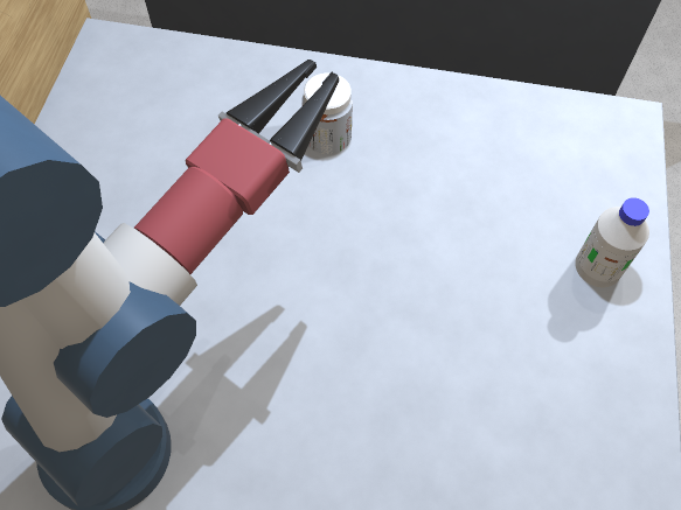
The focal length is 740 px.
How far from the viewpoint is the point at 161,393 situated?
84.7 cm

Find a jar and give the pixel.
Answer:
[334, 117]

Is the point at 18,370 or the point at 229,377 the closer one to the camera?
the point at 18,370

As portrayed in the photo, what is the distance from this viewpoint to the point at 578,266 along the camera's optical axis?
924 millimetres

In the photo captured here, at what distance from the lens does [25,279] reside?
43.8 cm

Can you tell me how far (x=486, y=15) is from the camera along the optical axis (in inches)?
50.76

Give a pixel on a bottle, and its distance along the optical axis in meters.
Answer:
(613,243), 0.841 meters

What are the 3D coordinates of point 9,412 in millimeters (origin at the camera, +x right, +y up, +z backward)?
(-309, -148, -703)

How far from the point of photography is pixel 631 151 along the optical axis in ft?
3.381

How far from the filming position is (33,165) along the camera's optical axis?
0.388 metres

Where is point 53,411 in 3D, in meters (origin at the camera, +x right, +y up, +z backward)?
(-0.232, -0.126, -0.605)

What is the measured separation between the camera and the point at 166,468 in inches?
31.49

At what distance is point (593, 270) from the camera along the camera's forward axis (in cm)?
89.7

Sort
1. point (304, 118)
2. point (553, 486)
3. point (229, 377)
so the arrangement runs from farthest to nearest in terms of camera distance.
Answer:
point (229, 377)
point (553, 486)
point (304, 118)

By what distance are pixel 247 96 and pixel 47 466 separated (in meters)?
0.586

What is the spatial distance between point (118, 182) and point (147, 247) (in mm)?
458

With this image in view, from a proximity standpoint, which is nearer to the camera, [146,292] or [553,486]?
[146,292]

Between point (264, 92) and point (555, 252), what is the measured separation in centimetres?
47.3

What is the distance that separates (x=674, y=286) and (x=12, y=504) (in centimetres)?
146.4
